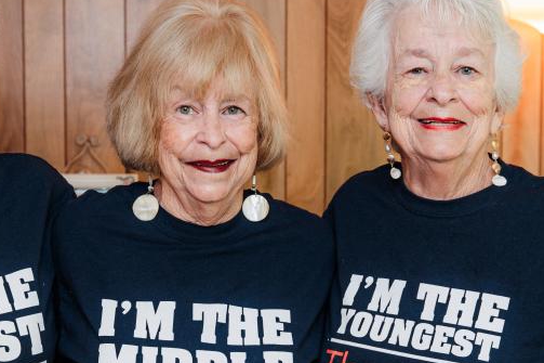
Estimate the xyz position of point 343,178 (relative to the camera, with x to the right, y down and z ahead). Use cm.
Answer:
(19, -1, 273)

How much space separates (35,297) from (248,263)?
304 millimetres

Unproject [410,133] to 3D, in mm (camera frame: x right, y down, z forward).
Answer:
(194, -67, 1431)

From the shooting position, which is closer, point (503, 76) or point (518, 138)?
point (503, 76)

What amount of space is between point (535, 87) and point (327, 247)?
5.07ft

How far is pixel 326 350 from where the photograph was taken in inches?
55.7

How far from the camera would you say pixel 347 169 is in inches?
107

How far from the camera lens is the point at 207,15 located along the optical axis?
4.75 feet

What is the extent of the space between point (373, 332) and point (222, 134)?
0.34m

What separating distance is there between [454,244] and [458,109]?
7.3 inches

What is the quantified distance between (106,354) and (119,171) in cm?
137

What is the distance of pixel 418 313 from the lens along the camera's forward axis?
1361 mm

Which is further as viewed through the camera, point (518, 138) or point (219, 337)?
point (518, 138)

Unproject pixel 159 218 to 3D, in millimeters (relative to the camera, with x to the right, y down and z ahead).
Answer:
(-162, 53, 1434)

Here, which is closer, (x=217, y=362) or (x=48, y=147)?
(x=217, y=362)

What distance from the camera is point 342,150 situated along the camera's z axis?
2.72m

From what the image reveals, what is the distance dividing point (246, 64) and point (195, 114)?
10 centimetres

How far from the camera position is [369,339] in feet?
4.51

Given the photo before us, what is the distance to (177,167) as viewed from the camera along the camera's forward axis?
142 cm

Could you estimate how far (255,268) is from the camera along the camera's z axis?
1415mm

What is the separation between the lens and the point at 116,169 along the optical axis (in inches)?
104
